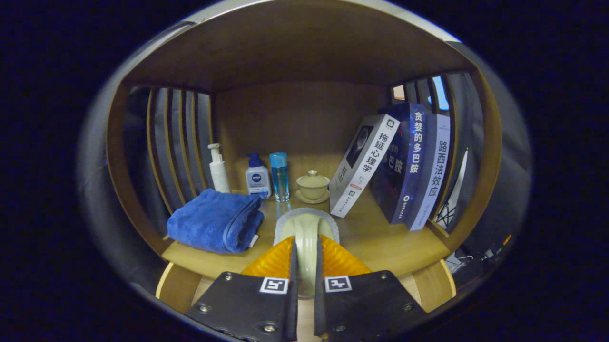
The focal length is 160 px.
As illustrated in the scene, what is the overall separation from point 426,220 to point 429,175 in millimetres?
111

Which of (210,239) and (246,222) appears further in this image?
(246,222)

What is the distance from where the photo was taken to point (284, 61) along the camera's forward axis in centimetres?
21.7

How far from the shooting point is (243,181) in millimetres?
457

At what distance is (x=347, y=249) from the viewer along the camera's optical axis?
22.8cm

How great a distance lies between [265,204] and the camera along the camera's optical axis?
0.384 m

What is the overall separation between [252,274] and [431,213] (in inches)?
12.95

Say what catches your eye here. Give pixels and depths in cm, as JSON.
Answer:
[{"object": "towel", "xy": [216, 221], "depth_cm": 21.0}, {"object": "brush", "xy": [307, 238], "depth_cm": 12.6}, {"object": "wooden shelf", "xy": [390, 246], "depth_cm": 21.8}]

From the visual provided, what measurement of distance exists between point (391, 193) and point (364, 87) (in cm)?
34.2

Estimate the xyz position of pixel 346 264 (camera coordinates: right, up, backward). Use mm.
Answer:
(24, -63, -81)

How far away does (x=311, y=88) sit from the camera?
36.0 centimetres

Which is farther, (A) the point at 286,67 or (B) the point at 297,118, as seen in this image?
(B) the point at 297,118

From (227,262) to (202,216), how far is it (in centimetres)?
10.0

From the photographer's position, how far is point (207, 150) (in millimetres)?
360

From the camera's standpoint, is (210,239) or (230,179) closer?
(210,239)

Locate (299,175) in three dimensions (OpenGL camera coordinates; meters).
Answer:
(-0.025, 0.006, -0.449)

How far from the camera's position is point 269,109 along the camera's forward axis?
0.380 meters

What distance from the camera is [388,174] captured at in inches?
11.94
